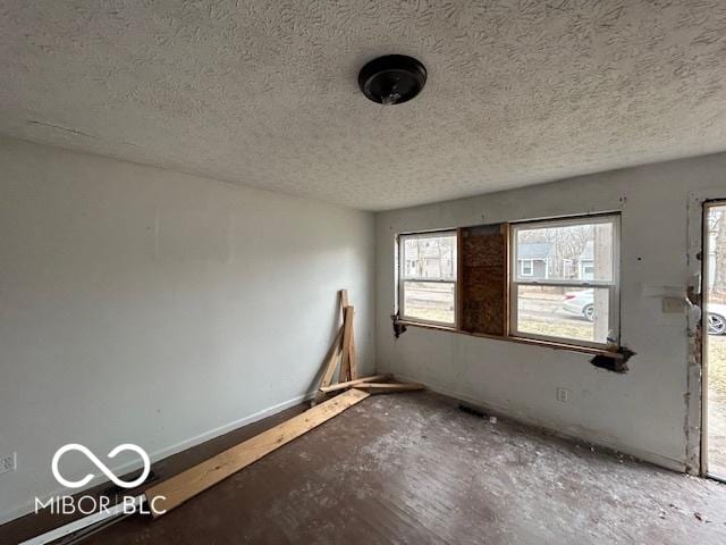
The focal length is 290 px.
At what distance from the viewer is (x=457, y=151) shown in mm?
2021

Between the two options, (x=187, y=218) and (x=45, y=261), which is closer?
(x=45, y=261)

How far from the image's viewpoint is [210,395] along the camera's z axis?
2.64 meters

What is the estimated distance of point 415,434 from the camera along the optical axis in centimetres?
270

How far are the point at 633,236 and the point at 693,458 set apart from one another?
1712 millimetres

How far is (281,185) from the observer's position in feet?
9.28

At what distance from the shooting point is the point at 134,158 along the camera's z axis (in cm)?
213

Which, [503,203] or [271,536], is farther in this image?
[503,203]

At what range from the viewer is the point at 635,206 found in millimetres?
2352

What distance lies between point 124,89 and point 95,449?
2380 millimetres

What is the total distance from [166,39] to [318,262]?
2.62 metres

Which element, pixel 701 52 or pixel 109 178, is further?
pixel 109 178

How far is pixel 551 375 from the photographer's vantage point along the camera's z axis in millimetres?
2770

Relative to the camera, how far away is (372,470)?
7.22ft

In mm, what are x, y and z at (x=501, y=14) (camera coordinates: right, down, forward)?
(445, -826, 921)

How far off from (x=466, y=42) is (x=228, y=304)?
265 cm

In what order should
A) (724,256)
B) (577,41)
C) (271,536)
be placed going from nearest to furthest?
(577,41)
(271,536)
(724,256)

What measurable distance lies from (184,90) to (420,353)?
349cm

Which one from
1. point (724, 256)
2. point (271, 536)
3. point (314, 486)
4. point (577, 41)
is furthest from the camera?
point (724, 256)

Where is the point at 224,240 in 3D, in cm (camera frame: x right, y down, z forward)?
(-131, -31, 272)

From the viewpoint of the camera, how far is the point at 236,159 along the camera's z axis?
2158 millimetres

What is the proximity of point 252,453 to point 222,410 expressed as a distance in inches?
23.1

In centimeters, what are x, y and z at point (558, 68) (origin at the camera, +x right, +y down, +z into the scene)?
(80, -83, 118)
